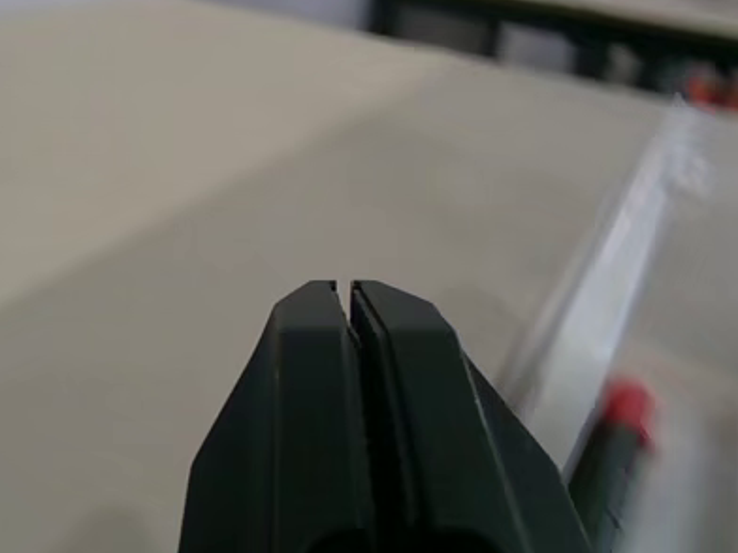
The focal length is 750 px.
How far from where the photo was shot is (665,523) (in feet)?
0.71

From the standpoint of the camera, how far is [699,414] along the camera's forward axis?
265 millimetres

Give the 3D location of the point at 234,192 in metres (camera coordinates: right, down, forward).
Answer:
(-0.075, -0.047, 0.410)

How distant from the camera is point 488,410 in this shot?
73 mm

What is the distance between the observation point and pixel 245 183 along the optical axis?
0.43 metres

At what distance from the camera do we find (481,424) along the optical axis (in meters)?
0.07

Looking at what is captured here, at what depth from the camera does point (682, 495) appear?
0.748 ft

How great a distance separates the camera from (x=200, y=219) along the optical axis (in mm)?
375

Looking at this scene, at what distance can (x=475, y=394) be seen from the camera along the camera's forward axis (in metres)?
0.07

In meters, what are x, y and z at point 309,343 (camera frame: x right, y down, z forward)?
(-0.006, 0.007, 0.074)

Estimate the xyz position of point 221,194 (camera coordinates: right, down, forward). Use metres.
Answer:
(-0.082, -0.046, 0.408)

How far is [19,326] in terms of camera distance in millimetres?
268
